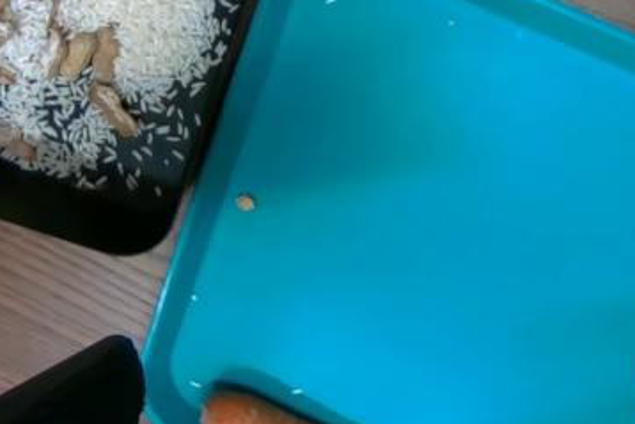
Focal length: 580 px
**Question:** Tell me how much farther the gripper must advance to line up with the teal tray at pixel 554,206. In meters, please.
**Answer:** Approximately 0.209 meters.

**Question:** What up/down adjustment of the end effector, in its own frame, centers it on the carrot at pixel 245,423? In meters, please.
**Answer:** Down: 0.192 meters.

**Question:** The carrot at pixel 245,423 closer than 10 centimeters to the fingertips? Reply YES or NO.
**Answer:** NO.

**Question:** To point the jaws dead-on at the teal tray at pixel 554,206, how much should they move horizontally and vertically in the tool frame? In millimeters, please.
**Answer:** Right: 89 millimeters / down: 90 millimeters.

